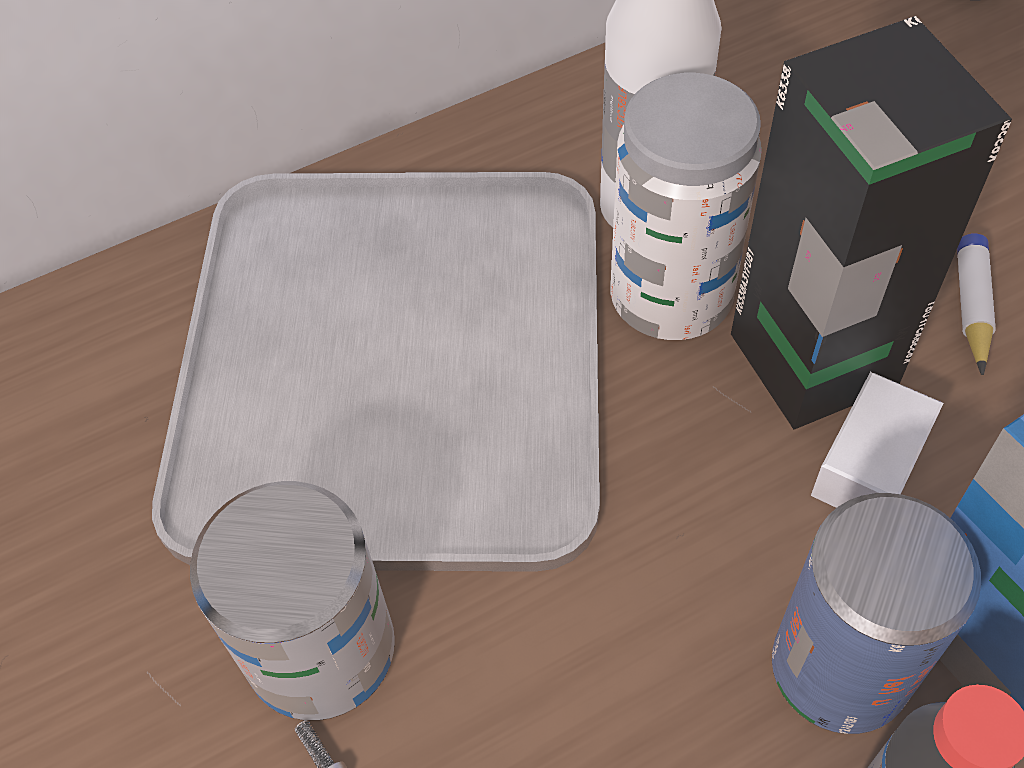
What's the distance from my viewpoint to the jar seen at <682, 203>?
Answer: 585 millimeters.
The surface at <240, 498> closer than 260 millimeters to the lens? Write 1 for yes and 0 for no.
Answer: 0
Please determine how far apart the bolt seen at <315, 746> and the can seen at <295, 598> are.
Answer: 104 millimeters.
whether the surface at <969, 632> is farther from the viewer than the surface at <585, 445>
Write 1 for yes and 0 for no.
Answer: 0
From the viewpoint of this shot, is the box seen at <859, 212> under 390 millimeters away? Write 1 for yes and 0 for no.
Answer: 0
What's the z-distance of the surface at <54, 736> from the camera?
Answer: 577 millimeters.
The surface at <623, 63> or the can seen at <295, 598>: which one is nearer the camera?
Answer: The can seen at <295, 598>.
